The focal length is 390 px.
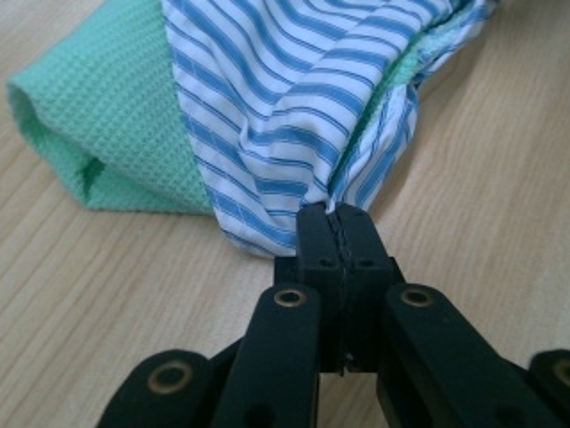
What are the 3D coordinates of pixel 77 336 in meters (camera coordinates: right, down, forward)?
(-0.066, 0.039, 0.123)

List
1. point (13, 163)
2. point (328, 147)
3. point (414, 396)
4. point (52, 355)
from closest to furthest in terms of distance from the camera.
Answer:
1. point (414, 396)
2. point (328, 147)
3. point (52, 355)
4. point (13, 163)

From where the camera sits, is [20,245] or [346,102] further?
[20,245]

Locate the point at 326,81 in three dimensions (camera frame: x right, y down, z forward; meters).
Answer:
(0.012, -0.039, 0.114)

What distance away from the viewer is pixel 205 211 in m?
0.13

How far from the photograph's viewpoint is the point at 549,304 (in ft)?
0.36

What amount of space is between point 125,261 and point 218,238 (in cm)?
3.2

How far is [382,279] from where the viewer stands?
3.01 inches

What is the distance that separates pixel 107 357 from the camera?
0.391ft

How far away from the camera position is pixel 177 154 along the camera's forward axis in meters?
0.12

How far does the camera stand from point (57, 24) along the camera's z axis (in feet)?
0.59

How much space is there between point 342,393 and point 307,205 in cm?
5.4

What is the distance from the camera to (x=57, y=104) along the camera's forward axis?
115 millimetres

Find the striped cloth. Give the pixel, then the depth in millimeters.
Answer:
(285, 98), 118 millimeters

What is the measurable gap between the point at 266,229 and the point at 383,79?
5.8 cm

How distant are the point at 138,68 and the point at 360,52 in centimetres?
7.0

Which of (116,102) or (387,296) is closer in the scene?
(387,296)

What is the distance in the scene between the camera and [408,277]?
0.386 feet
